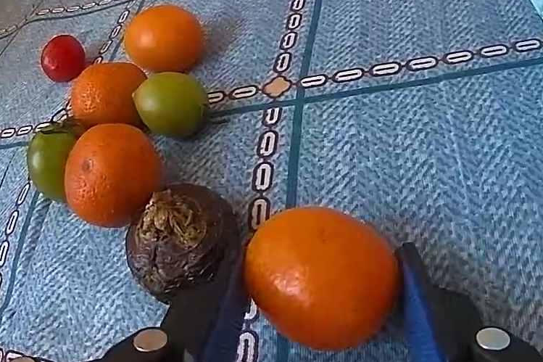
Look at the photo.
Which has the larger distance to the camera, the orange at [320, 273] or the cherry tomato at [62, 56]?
cherry tomato

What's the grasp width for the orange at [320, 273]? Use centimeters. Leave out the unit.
4.0

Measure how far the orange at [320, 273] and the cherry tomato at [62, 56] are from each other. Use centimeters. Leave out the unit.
21.7

